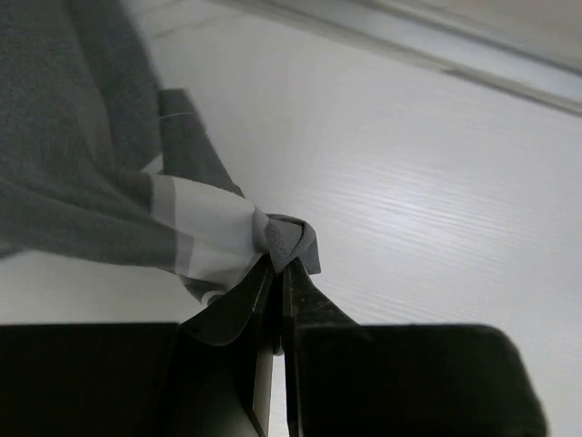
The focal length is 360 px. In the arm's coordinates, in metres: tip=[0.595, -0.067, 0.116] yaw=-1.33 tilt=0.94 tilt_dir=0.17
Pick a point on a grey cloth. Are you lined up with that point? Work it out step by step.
Grey cloth: pixel (87, 117)
Spot straight below the gripper: (272, 254)
Error right in the image ~ -0.113 m
Error up in the image ~ 0.083 m
Image right, in the arm's axes = (cos(yaw), sin(yaw)) = (cos(-1.33), sin(-1.33)) = (0.238, -0.971)
Image up, in the arm's axes = (-sin(yaw), cos(yaw)) = (0.971, 0.238)
Move = error right * image right + error up * image up = -0.113 * (0.238, -0.971) + 0.083 * (0.971, 0.238) = (0.054, 0.129) m
New position = tip + move = (0.595, -0.067) + (0.054, 0.129) = (0.649, 0.062) m
Distance to move = sqrt(0.054**2 + 0.129**2) = 0.140 m
Lined up (within 0.02 m)? 0.140 >= 0.02, so no
